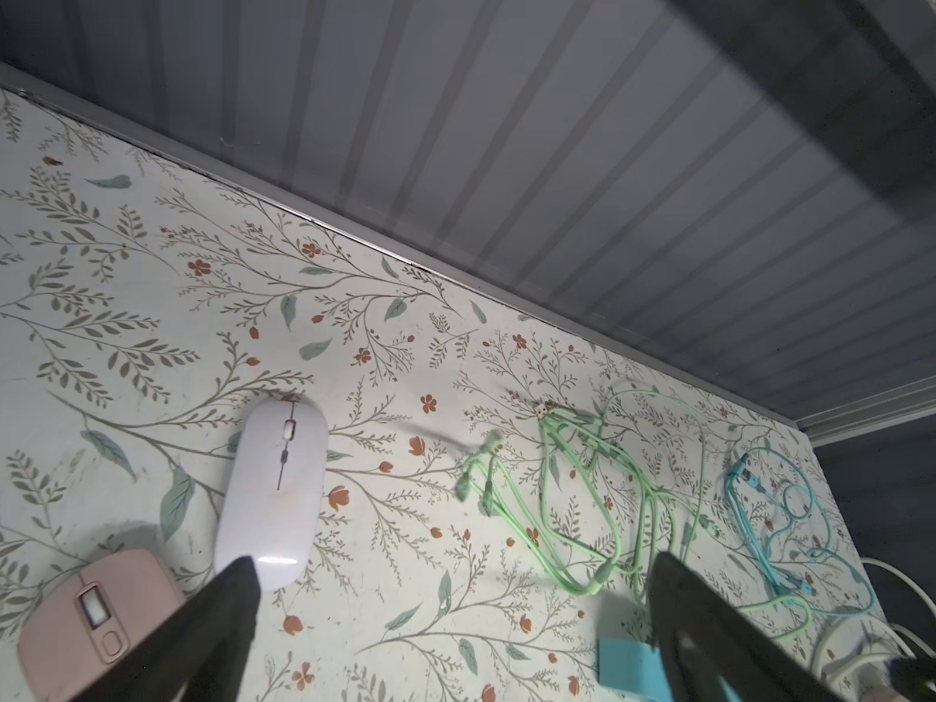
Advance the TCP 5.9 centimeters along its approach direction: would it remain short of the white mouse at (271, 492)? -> Yes
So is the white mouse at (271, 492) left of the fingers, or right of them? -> Confirmed: left.
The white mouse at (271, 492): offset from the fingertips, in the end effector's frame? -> Move 11.2 centimeters to the left, 9.7 centimeters down and 11.9 centimeters forward.
